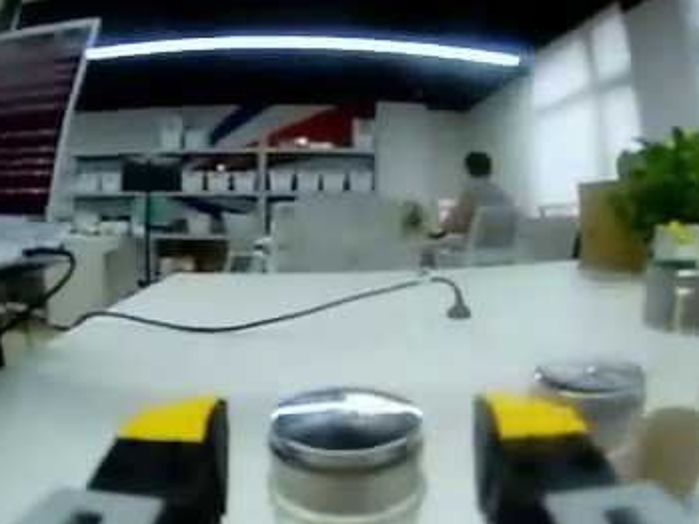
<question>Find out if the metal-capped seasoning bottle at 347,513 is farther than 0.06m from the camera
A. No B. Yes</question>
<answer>B.</answer>
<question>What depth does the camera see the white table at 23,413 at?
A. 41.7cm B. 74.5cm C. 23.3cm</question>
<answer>C.</answer>
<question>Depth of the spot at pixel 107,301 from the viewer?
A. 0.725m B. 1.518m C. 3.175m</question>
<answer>C.</answer>
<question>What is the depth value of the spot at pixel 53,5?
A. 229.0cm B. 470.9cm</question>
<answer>A.</answer>
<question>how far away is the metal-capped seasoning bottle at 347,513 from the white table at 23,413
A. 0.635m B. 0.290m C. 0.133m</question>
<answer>B.</answer>
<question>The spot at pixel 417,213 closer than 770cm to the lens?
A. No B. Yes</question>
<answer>B.</answer>
